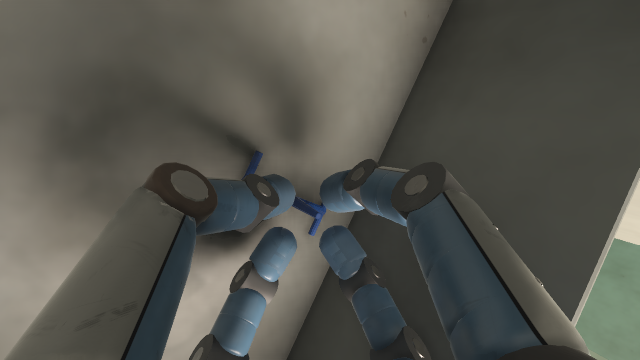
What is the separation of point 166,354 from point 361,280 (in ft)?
0.428

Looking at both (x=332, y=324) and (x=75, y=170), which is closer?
(x=75, y=170)

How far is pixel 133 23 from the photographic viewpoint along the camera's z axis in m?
0.130

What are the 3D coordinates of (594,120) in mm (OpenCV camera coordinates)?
(140, -30, 147)

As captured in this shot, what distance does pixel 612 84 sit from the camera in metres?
0.147

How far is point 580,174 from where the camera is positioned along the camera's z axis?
0.143m

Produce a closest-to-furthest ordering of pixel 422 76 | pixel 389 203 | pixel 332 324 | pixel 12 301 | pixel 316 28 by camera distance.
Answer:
pixel 389 203, pixel 12 301, pixel 316 28, pixel 332 324, pixel 422 76

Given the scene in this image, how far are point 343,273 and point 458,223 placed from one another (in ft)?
0.328

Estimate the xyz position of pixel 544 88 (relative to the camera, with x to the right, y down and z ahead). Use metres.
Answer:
(0.132, -0.054, 0.169)

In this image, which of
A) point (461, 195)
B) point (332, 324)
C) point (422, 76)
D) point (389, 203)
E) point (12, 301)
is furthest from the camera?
point (422, 76)

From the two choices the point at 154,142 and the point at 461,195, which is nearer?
the point at 461,195

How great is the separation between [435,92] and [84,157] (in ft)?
0.741

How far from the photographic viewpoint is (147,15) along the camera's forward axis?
132 mm

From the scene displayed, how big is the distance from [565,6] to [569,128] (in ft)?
0.277

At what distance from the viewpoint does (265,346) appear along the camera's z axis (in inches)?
8.78

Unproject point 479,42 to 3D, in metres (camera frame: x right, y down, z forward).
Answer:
(0.117, -0.101, 0.212)

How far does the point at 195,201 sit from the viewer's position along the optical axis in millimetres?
89

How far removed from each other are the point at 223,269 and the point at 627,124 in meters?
0.230

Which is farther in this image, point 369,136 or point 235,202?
point 369,136

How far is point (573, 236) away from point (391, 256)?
0.100 m

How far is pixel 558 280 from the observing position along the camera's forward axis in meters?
0.136

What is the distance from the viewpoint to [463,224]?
7.4cm

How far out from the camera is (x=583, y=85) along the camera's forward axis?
0.511 feet
